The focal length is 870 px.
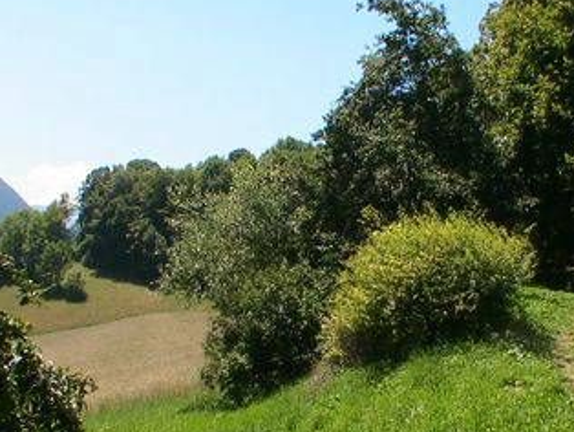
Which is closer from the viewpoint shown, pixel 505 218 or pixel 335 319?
pixel 335 319

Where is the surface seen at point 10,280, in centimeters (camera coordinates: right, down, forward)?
(-168, 40, 546)

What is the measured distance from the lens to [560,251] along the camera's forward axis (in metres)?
22.8

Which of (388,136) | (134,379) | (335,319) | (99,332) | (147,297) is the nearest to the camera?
(335,319)

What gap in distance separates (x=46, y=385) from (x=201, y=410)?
1382cm

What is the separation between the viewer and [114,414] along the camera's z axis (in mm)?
21336

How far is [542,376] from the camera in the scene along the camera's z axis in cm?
1214

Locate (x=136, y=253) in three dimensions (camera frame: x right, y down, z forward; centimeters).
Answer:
(-1312, 327, 7738)

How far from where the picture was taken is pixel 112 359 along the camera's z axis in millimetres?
36212

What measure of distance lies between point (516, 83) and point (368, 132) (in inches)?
187

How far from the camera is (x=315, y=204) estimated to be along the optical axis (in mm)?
22362

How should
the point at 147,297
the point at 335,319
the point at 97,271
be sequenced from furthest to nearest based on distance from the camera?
the point at 97,271, the point at 147,297, the point at 335,319

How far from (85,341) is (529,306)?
30478mm

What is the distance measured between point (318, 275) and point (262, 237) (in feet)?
7.81

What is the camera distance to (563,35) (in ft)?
73.0

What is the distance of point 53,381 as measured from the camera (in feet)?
18.7

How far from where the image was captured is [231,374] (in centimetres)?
1945

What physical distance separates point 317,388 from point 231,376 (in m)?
3.86

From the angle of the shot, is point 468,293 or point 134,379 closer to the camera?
point 468,293

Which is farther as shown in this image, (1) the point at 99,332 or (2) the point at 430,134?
(1) the point at 99,332

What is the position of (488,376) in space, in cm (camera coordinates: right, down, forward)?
(293, 231, 1244)

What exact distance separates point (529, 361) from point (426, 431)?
295 centimetres

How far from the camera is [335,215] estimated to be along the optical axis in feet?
72.5
